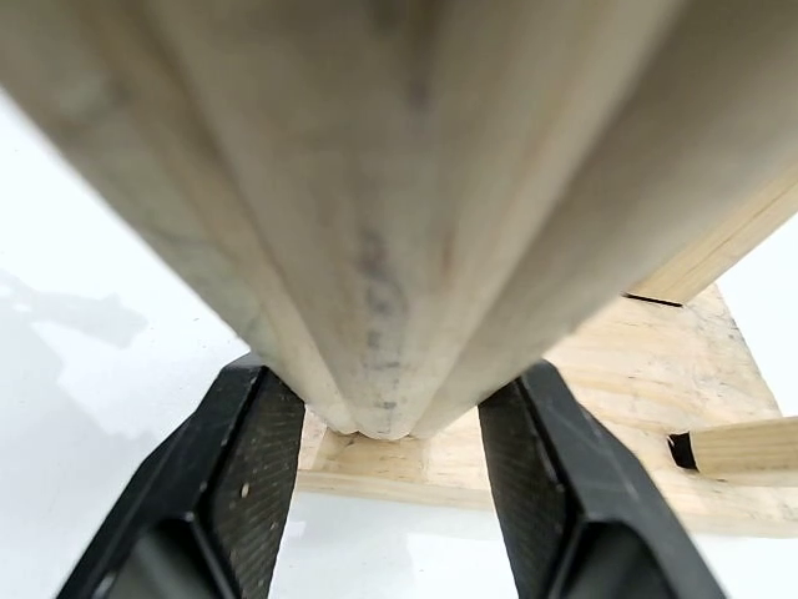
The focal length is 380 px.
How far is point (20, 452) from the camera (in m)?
0.131
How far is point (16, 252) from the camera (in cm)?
16.8
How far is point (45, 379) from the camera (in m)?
0.144
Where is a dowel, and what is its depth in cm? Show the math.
Location: (737, 449)
Endpoints: (731, 424), (731, 482)
Span in pixels = 482 - 424 = 58 px
True span: about 2.1 cm
Depth = focal length * true span / span in pixels = 380 * 2.1 / 58 = 13.8 cm
